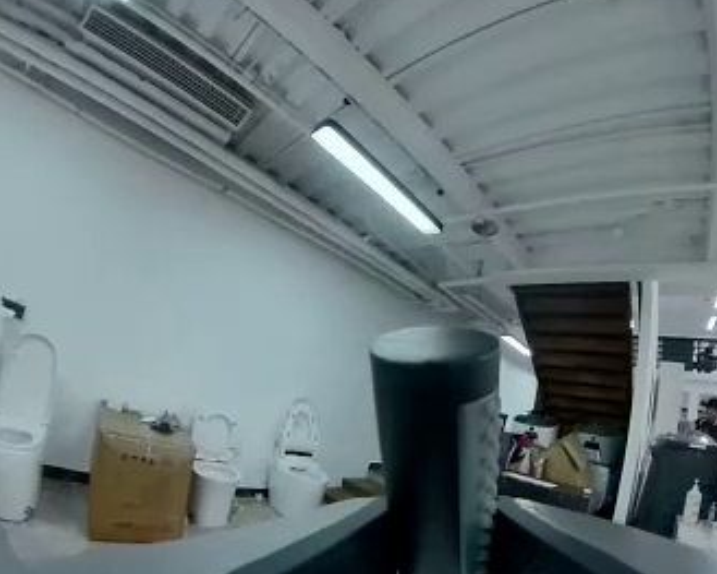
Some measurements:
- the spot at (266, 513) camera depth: 8 feet.
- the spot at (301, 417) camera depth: 10 feet.
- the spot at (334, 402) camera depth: 11 feet.
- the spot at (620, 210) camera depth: 6 feet.
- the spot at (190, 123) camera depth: 8 feet.
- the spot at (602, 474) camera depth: 7 feet.
